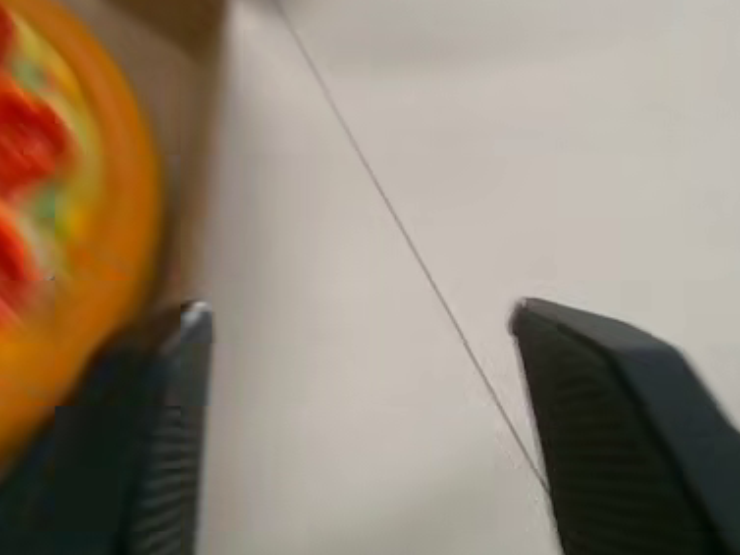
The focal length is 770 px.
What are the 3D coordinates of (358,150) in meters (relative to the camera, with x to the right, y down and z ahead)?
(-0.004, -0.043, 0.258)

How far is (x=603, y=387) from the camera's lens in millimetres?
77

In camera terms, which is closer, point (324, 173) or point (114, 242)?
point (114, 242)

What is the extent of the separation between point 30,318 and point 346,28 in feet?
0.552

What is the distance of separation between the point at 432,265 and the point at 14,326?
128mm

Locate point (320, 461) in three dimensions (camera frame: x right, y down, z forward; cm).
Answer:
(-1.3, 4.6, 19.2)

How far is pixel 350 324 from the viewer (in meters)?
0.222

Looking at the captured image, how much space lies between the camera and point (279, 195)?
0.236 metres

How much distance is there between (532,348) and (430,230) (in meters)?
0.155

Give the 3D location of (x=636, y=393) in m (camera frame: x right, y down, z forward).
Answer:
(0.024, 0.011, 0.072)

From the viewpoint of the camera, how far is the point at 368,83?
27.5 cm

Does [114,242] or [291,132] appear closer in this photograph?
[114,242]

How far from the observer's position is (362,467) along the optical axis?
0.193 m

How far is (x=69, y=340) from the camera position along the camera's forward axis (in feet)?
0.554

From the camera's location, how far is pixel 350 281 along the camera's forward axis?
0.230m

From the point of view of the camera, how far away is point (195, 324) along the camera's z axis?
93 millimetres

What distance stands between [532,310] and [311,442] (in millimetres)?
109

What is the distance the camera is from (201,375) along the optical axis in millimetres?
99

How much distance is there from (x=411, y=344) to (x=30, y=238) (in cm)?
10.9

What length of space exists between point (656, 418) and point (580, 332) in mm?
17
